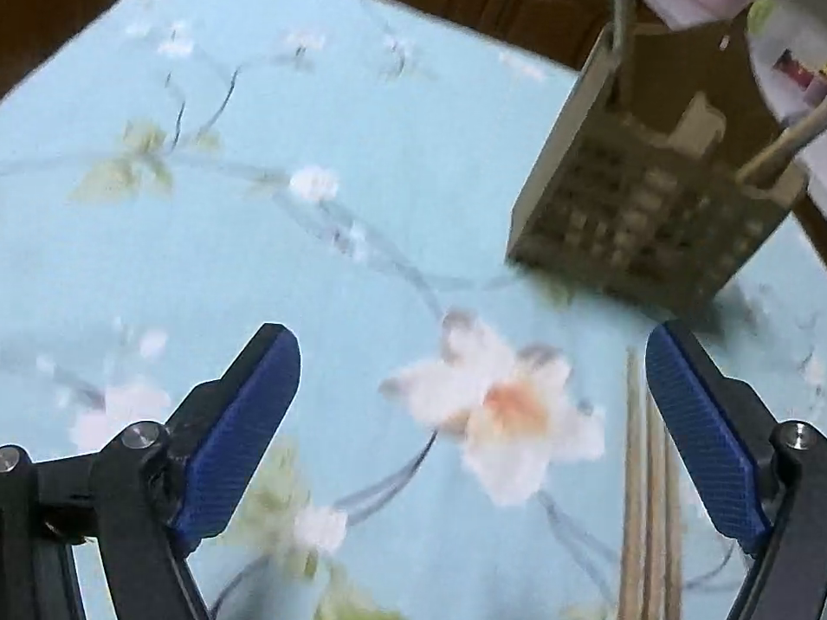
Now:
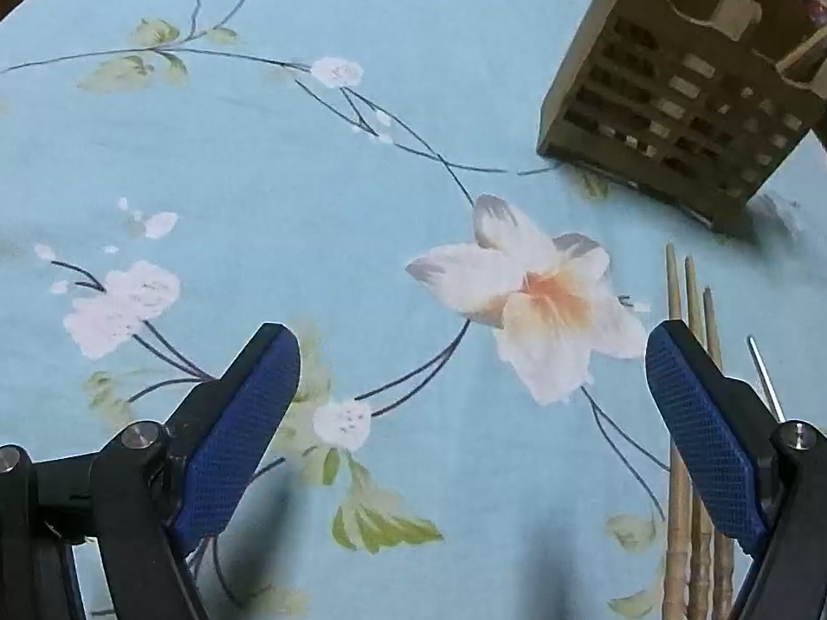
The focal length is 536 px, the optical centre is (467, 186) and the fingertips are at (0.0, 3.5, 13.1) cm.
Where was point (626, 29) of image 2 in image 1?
[591, 149]
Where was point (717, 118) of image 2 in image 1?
[680, 225]
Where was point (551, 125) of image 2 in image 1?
[519, 236]
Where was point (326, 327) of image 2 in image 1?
[306, 441]
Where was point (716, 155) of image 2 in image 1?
[679, 259]
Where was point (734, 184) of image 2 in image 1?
[698, 283]
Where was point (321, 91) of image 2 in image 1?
[300, 204]
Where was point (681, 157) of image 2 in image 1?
[646, 262]
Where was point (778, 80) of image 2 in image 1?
[739, 191]
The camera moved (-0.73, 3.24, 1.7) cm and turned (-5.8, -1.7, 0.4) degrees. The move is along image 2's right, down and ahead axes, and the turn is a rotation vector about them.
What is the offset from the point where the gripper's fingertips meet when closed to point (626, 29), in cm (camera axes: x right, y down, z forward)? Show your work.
In image 1: (591, 149)
Lens distortion: too large to triangulate
Depth: about 26.0 cm
Right of the camera: about 8.2 cm
Down from the camera: about -8.1 cm
From the fingertips = (right, down, depth) - fingertips = (8.2, -8.1, 26.0) - (0.0, 3.5, 13.1) = (8.2, -11.6, 12.9) cm
Between the fingers? no
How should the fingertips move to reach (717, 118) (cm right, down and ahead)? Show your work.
In image 1: (680, 225)
Lens distortion: too large to triangulate
Depth: about 28.3 cm
Right of the camera: about 14.4 cm
Down from the camera: about -3.9 cm
From the fingertips = (right, down, depth) - fingertips = (14.4, -3.9, 28.3) - (0.0, 3.5, 13.1) = (14.4, -7.4, 15.2) cm
Between the fingers? no
